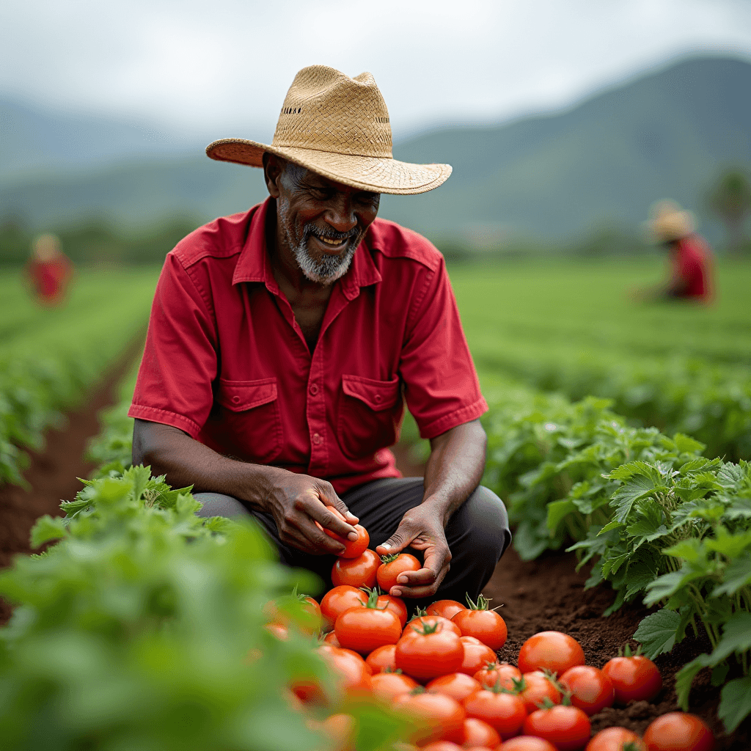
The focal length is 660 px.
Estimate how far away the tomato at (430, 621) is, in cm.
222.1
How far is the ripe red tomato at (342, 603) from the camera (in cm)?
240.6
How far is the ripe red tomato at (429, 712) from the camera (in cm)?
175.3
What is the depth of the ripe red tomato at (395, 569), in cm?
248.7
